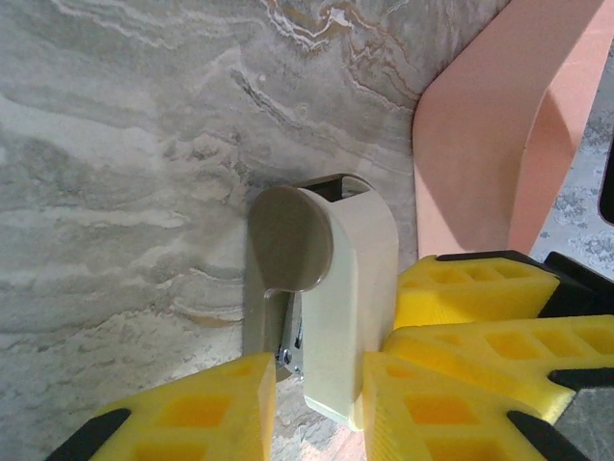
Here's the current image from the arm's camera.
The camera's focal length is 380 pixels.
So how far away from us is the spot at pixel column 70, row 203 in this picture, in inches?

2.5 in

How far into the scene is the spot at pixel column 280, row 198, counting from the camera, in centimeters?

8.3 cm

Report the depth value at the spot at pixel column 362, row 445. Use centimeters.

23.4 cm

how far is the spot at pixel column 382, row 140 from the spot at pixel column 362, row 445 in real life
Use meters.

0.193 m

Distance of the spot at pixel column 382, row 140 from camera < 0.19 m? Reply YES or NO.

YES

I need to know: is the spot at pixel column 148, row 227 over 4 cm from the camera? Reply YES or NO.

YES

